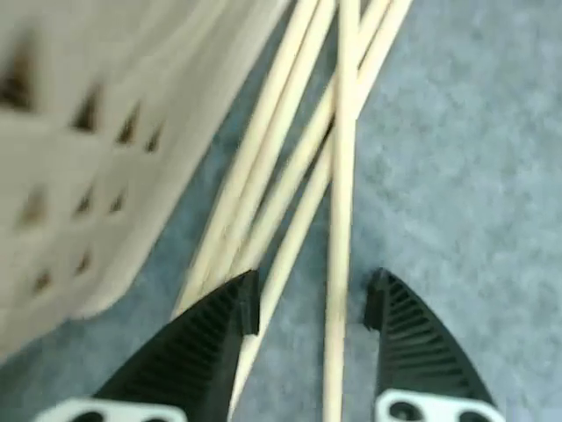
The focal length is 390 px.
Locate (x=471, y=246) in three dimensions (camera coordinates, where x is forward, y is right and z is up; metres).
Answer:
(0.126, 0.057, -0.011)

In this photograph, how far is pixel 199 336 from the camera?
97 mm

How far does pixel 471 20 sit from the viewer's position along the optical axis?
125mm

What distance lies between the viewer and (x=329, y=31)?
12.6 centimetres

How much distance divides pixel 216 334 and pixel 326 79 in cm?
8.3

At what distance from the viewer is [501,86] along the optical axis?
126 millimetres

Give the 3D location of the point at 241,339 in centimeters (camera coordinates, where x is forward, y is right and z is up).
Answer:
(11.2, -1.4, -3.6)

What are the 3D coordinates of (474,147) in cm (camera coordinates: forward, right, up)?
(12.6, 5.8, 2.0)

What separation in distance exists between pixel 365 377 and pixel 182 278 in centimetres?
6.6

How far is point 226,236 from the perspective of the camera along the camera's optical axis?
0.125m

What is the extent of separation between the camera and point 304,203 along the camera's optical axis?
12.5cm

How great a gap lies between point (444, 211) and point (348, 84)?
0.164ft

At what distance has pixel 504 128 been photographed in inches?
4.95

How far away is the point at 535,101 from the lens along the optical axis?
0.412ft

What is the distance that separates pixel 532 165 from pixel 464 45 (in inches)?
1.72

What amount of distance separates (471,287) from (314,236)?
52 mm

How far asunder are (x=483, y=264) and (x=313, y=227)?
5.5cm

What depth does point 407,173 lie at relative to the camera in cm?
12.6
